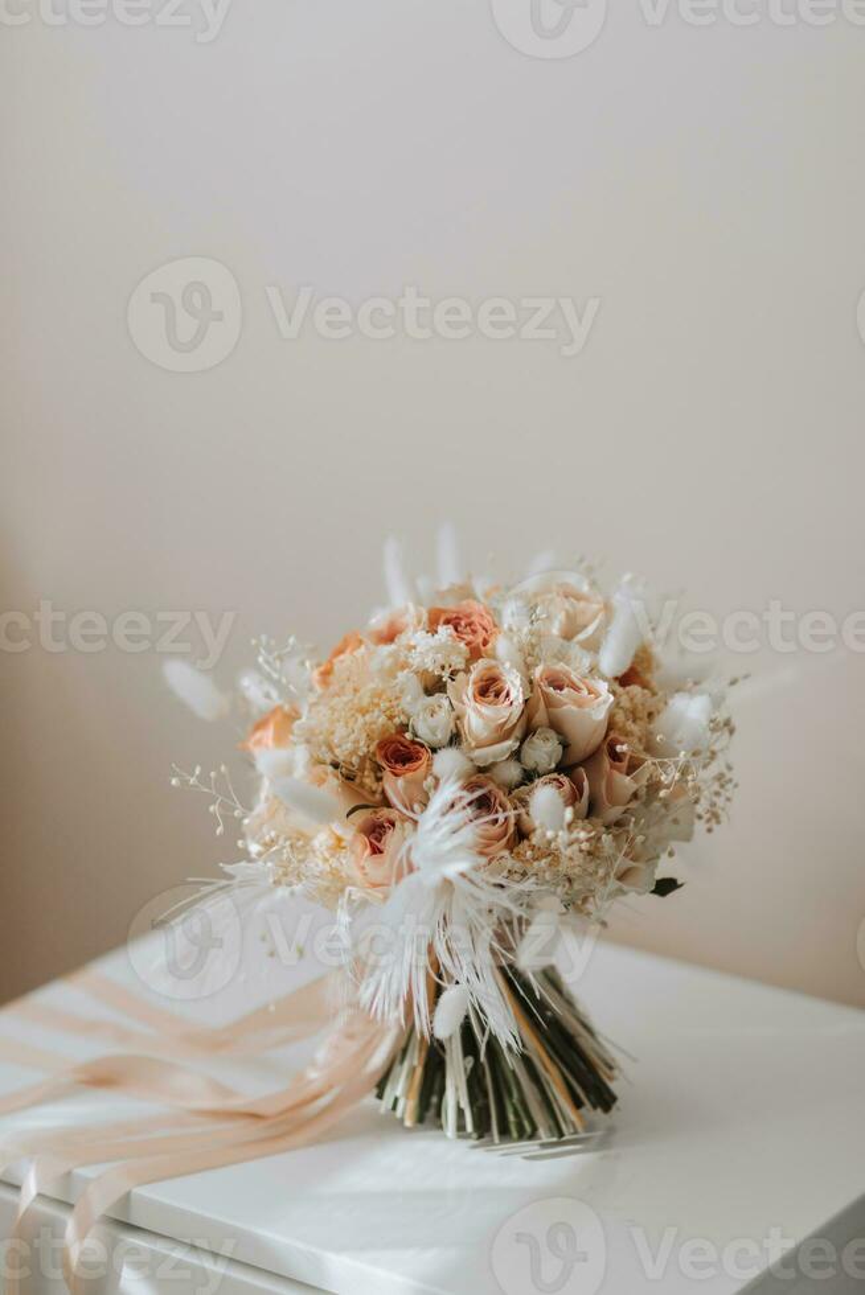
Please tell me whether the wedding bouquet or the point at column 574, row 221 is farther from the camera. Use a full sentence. Between the wedding bouquet and the point at column 574, row 221, the one lying at greater depth is the point at column 574, row 221.
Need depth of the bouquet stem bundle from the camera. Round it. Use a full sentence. From where the picture was taken, the bouquet stem bundle is about 1.3 m away.
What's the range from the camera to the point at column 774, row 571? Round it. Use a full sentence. The point at column 774, row 571 has a depth from the camera of 1.4 m.
